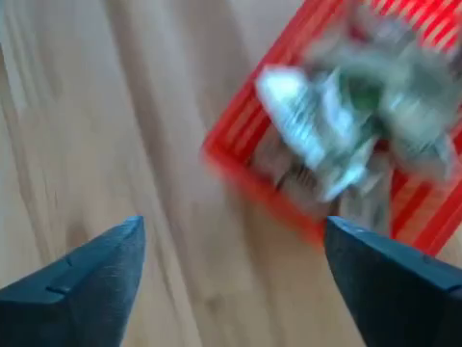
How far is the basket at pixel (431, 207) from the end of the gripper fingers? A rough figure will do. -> about 10 cm
